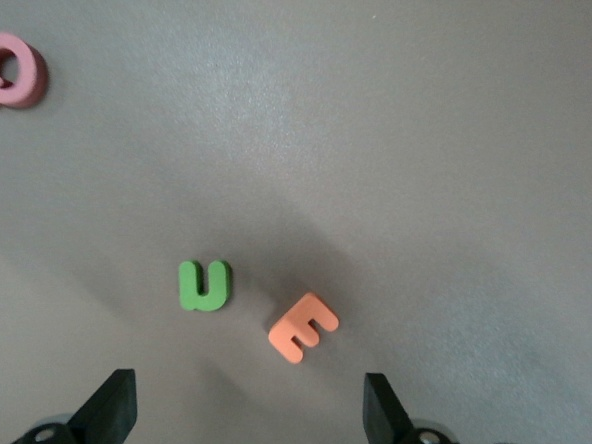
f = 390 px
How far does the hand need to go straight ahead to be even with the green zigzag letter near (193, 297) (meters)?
Estimated 0.027 m.
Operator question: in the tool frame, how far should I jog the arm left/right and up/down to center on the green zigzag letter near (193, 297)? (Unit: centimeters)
Move the gripper 2.9 cm to the left and 3.4 cm up.
